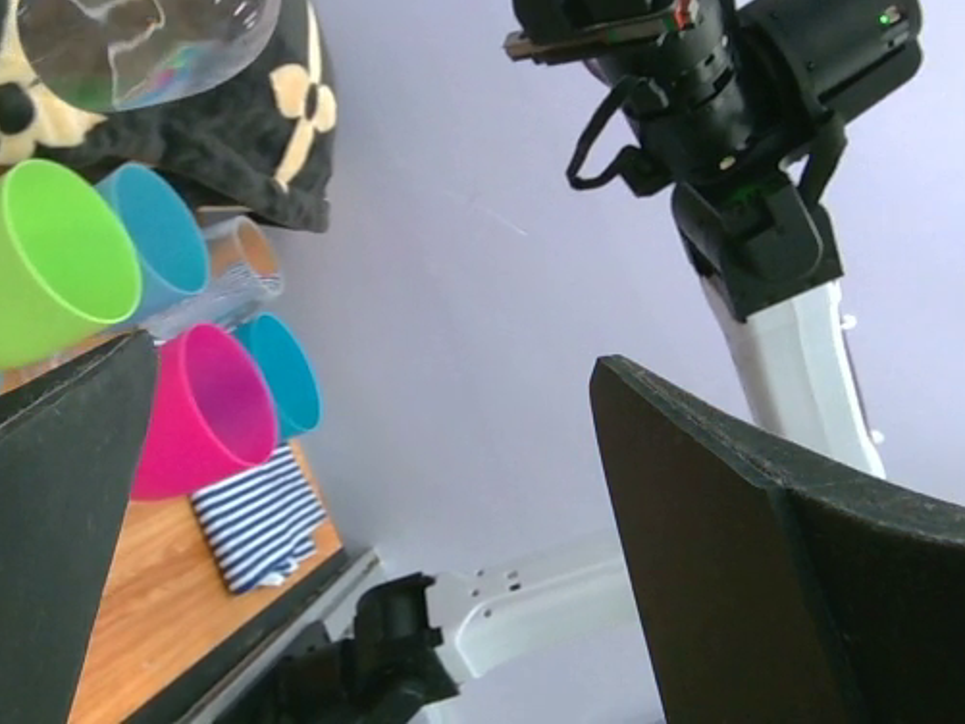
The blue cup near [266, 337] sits 14.3 in from the gripper's fingertips.
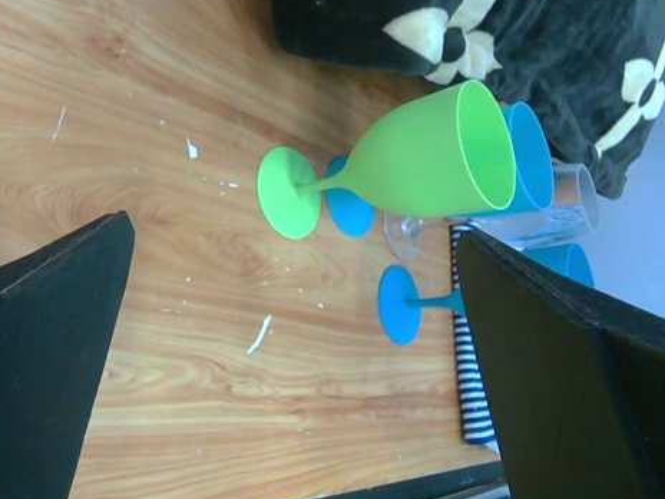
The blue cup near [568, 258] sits 14.2 in from the gripper's fingertips.
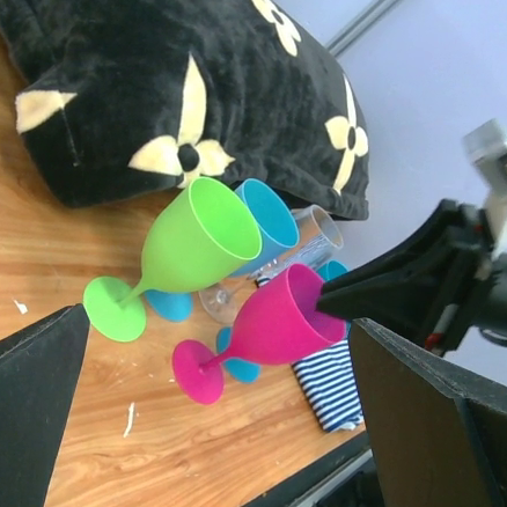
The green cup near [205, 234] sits 7.8 in from the gripper's fingertips.
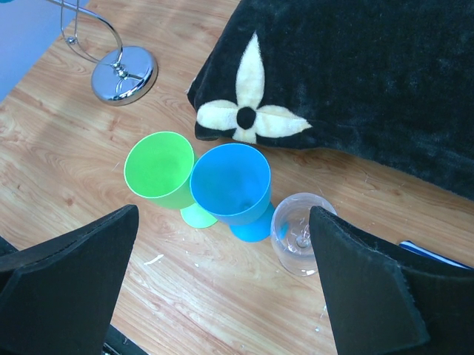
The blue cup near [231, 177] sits 7.9 in from the gripper's fingertips.
